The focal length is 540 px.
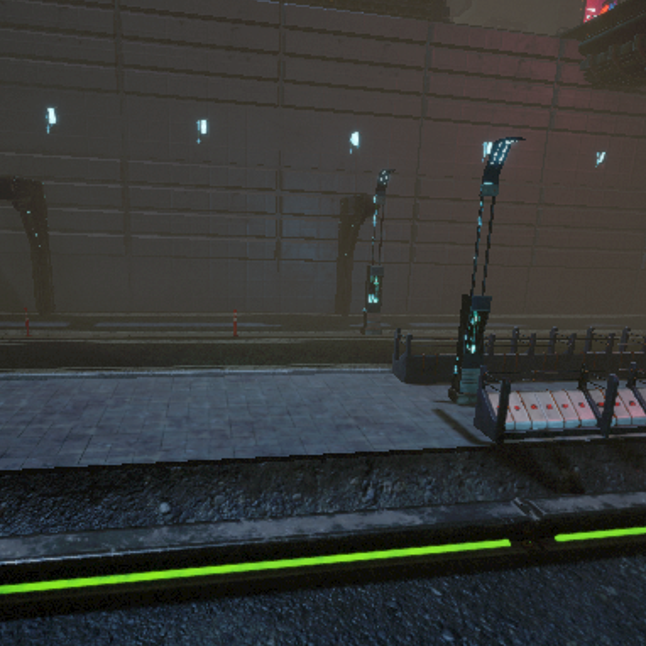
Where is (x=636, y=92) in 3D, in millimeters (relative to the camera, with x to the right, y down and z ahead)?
(14153, -10290, 25251)

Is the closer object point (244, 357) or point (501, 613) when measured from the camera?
point (501, 613)

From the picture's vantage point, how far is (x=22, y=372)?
1342cm

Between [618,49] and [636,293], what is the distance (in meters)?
11.4

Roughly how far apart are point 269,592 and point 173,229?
57.0 feet

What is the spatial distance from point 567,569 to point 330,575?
3.72 metres

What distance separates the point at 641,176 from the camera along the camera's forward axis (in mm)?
26258

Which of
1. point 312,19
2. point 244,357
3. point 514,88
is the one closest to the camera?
point 244,357

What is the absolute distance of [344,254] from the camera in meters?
23.3

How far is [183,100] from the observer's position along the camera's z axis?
2154cm

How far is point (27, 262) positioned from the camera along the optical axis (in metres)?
21.4

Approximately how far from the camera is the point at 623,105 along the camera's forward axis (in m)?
25.2

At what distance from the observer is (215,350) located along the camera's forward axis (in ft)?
54.1

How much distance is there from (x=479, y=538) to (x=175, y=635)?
4694 mm

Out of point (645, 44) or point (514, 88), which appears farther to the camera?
point (514, 88)

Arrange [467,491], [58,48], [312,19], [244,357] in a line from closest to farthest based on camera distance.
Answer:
[467,491] < [244,357] < [58,48] < [312,19]

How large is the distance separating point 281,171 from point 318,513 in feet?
56.4

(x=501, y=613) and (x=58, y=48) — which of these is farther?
(x=58, y=48)

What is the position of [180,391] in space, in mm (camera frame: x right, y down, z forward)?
(-3313, 1631, 12468)

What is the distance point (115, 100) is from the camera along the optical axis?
829 inches

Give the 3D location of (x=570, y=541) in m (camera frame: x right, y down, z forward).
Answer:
(3.99, 3.55, 8.47)

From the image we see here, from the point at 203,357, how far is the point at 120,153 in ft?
34.2

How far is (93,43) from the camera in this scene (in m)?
20.4
